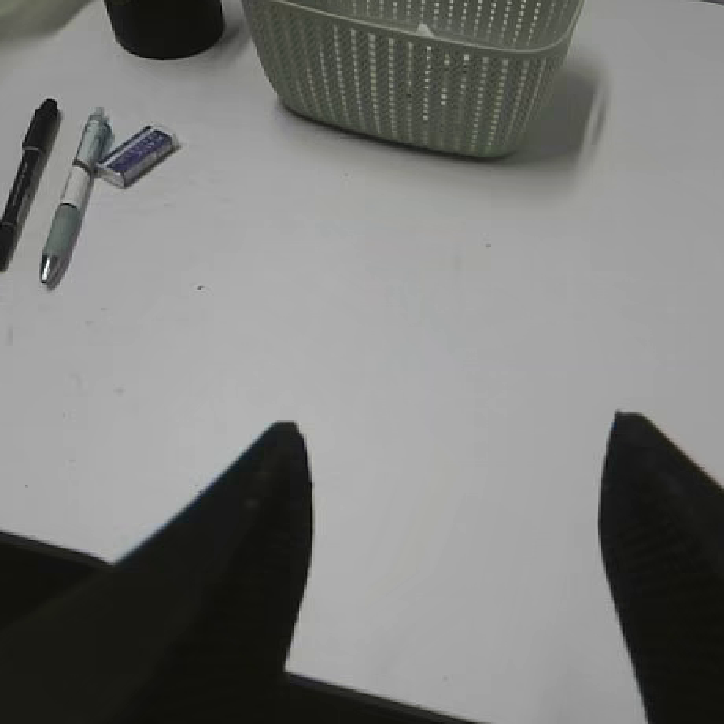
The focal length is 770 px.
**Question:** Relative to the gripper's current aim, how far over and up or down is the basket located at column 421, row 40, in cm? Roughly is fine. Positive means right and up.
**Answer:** (-2, 4)

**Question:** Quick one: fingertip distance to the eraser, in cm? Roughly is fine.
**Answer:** 42

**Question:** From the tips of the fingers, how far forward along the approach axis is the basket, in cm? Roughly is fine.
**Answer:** 35

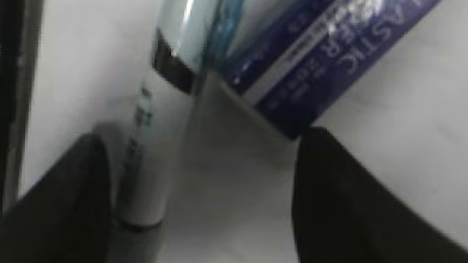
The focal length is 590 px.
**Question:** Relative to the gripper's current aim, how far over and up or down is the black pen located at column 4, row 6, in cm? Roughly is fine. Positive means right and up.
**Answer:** (-3, 4)

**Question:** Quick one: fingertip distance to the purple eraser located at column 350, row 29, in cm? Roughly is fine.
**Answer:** 4

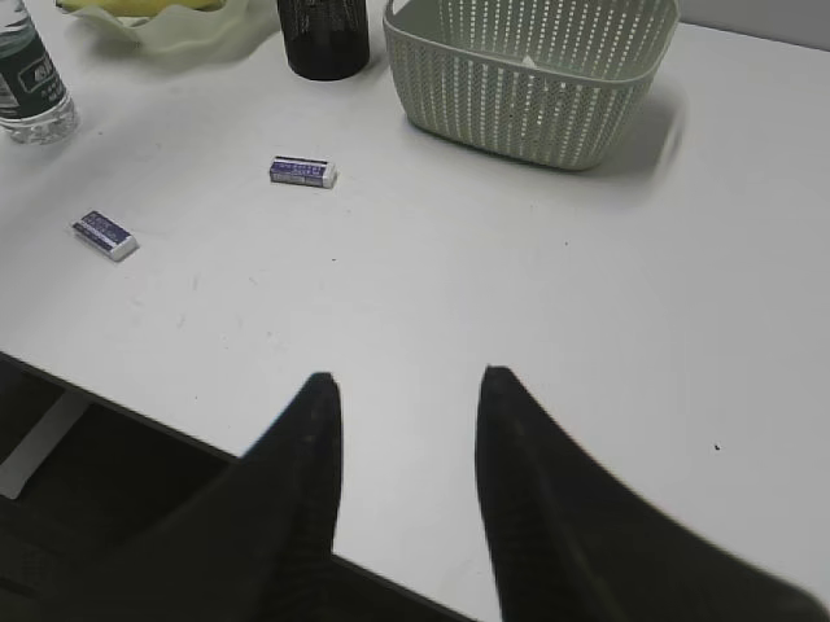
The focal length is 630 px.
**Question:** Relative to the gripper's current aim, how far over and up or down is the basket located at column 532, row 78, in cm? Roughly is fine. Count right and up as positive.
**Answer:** (9, 2)

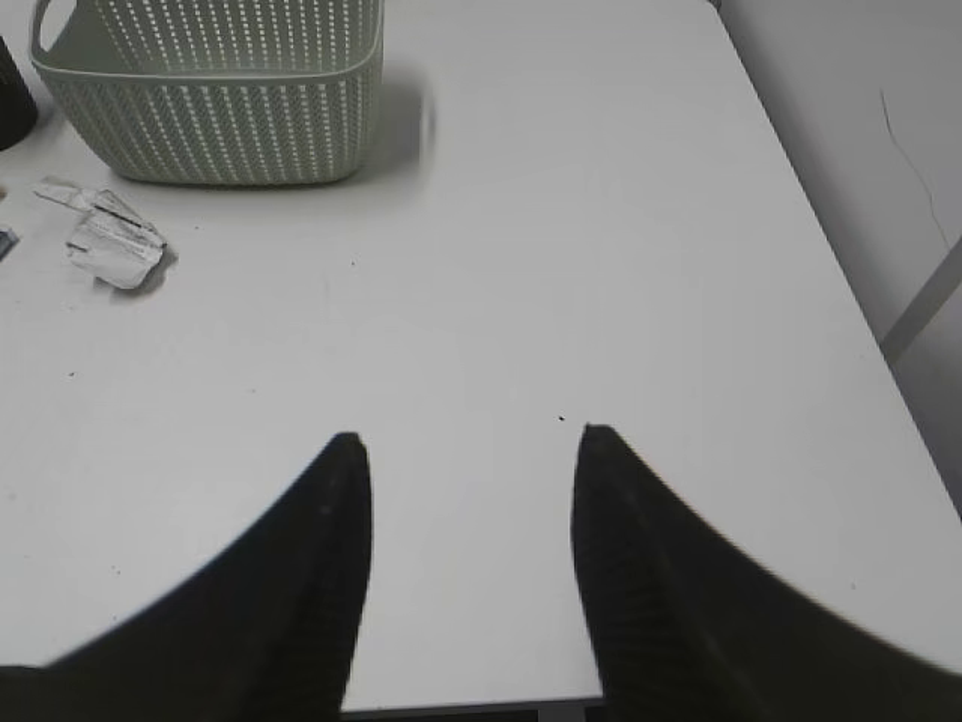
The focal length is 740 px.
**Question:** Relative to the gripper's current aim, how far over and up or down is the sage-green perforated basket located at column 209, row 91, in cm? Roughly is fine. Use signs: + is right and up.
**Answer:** (-15, 2)

